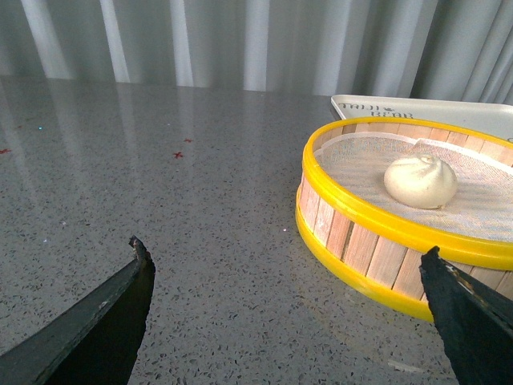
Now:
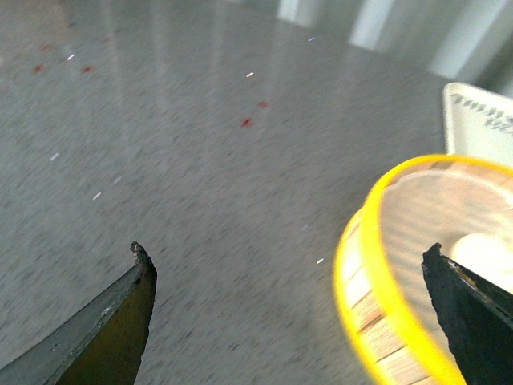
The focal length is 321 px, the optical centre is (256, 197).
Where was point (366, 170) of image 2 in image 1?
[296, 162]
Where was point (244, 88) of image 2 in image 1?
[167, 134]
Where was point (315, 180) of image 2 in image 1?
[256, 178]
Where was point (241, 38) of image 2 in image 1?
[151, 103]
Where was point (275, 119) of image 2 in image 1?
[203, 147]
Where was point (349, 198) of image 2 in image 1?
[290, 183]
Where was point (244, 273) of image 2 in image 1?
[220, 257]
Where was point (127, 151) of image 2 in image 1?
[69, 199]
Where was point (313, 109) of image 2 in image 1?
[233, 135]
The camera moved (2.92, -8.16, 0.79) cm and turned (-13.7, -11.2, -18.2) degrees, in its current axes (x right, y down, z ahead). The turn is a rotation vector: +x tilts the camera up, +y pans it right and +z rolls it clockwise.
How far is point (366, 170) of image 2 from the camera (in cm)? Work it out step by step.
In image 1: (296, 162)
Lens distortion: small
Without the rotation = (296, 162) rotated by (13.7, 11.2, 18.2) degrees = (388, 105)
Parallax in y = 105 − 170 = -65 px
Pixels from centre = 105 − 197 = -92 px
Depth = (focal length × move down − pixels from centre × move ahead) ÷ parallax = (321 × (-8.16) − (-92) × 0.79) ÷ (-65) = (-2619.36 − (-72.68)) ÷ (-65) = -2546.68 ÷ (-65) = 39.2 cm
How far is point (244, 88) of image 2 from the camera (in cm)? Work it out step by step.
In image 1: (167, 134)
Lens distortion: small
Without the rotation = (167, 134) rotated by (13.7, 11.2, 18.2) degrees = (264, 36)
Parallax in y = 36 − 88 = -52 px
Pixels from centre = 36 − 197 = -161 px
Depth = (focal length × move down − pixels from centre × move ahead) ÷ parallax = (321 × (-8.16) − (-161) × 0.79) ÷ (-52) = (-2619.36 − (-127.19)) ÷ (-52) = -2492.17 ÷ (-52) = 47.9 cm
